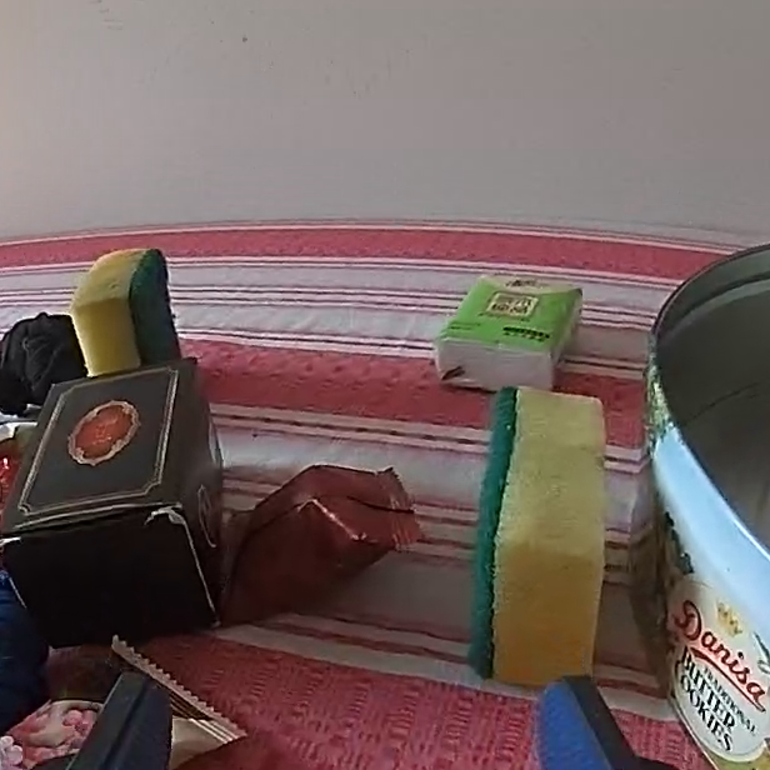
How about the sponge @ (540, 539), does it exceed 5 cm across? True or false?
False.

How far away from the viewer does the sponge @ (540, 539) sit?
~15.8 cm.

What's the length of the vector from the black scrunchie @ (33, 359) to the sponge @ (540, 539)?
~24.2 cm.

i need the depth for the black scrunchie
~31.0 cm.

